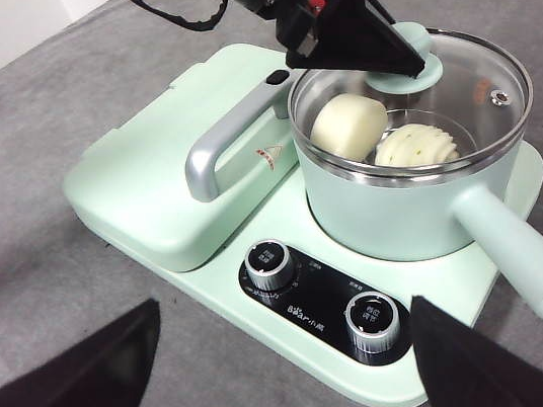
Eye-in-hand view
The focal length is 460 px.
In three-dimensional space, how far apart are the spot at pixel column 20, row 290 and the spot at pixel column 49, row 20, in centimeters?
About 122.3 cm.
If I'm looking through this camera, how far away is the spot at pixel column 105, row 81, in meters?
The spot at pixel column 105, row 81 sits about 0.687 m away.
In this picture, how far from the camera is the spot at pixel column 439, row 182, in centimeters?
That's 26.5 cm.
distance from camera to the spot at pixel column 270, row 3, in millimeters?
279 mm from the camera.
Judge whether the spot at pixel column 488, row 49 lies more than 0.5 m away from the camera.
no
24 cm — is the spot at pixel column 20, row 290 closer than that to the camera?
no
